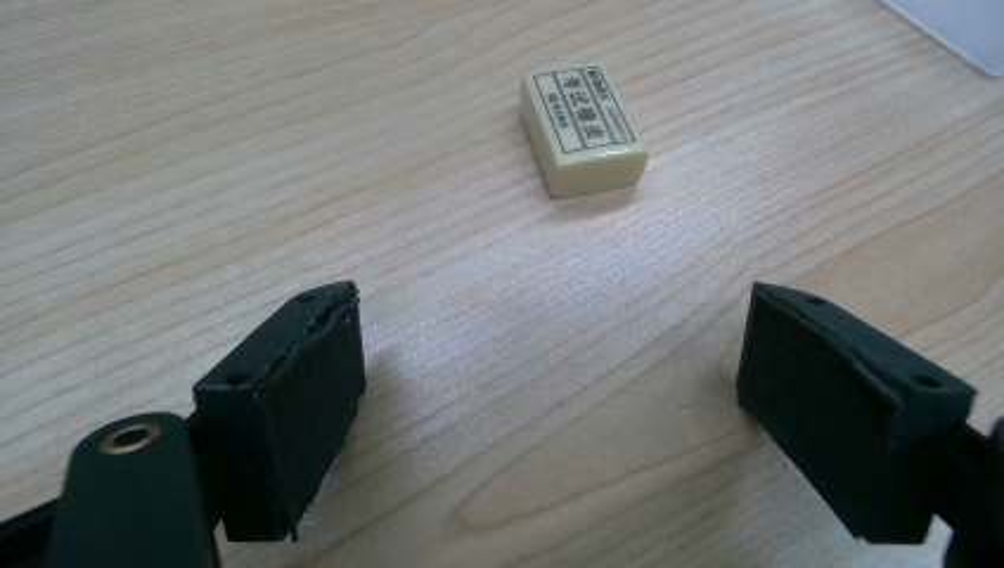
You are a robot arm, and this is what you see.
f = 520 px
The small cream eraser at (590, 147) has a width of 2.4 centimetres.
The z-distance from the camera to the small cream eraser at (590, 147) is 11.8 centimetres.
